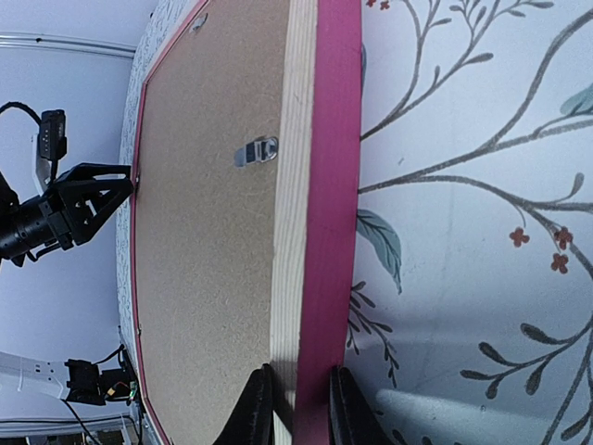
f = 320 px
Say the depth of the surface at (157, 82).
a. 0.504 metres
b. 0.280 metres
b.
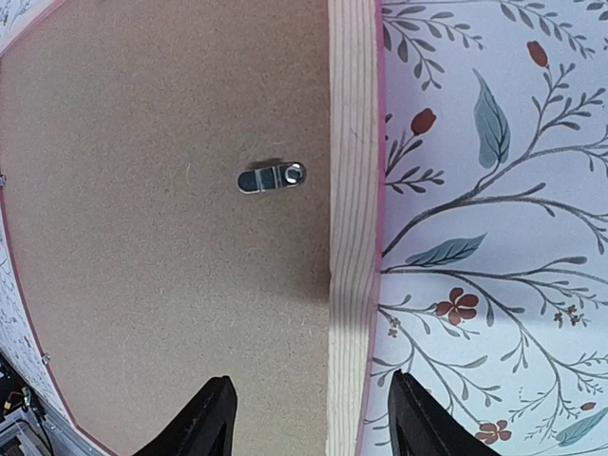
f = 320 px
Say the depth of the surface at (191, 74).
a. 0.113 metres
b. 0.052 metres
a.
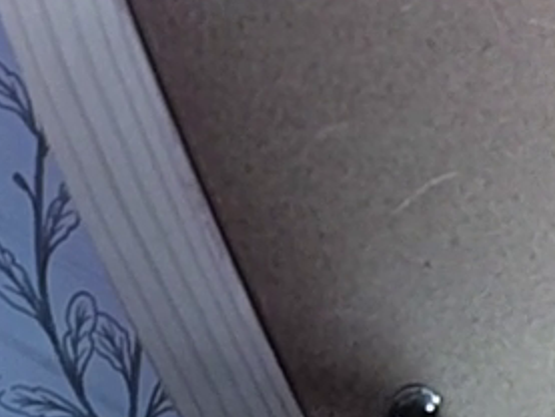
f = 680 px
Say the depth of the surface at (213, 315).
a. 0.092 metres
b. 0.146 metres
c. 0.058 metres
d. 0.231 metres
a.
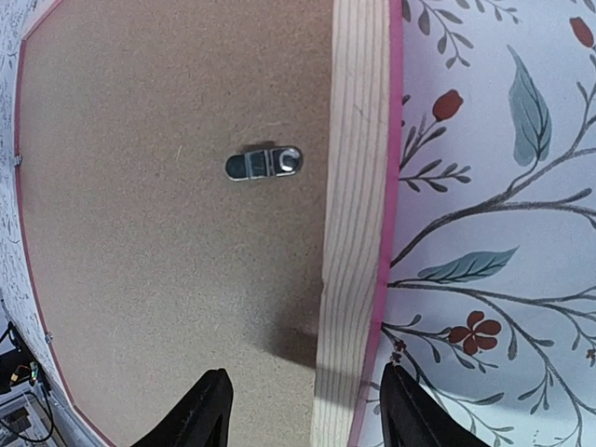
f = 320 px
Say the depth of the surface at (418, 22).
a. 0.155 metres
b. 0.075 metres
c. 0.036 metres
b.
